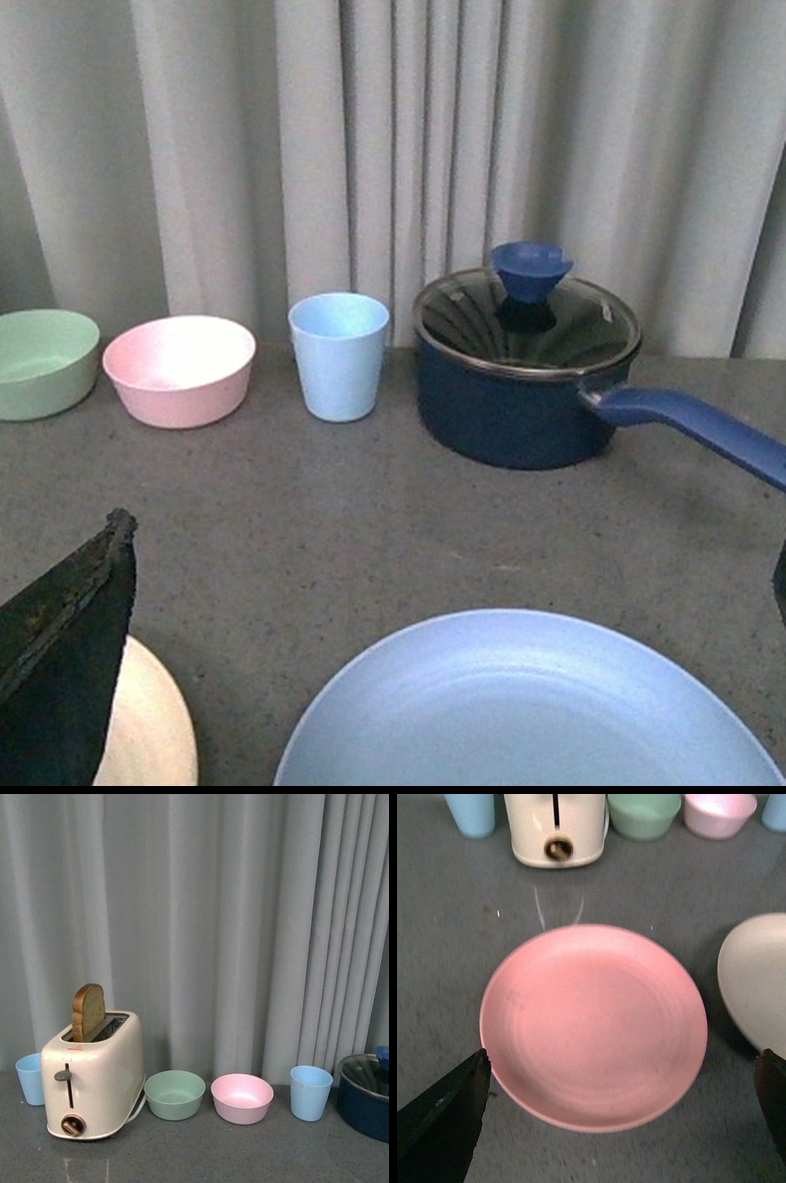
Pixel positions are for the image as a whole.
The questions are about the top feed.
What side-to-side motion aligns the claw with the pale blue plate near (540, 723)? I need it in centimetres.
Estimate: 7 centimetres to the right.
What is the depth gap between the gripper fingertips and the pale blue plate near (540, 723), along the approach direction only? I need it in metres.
Estimated 0.16 metres.
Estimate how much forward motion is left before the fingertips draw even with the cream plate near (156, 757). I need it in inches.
5 inches or so.
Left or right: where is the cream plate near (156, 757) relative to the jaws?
Left, no doubt.
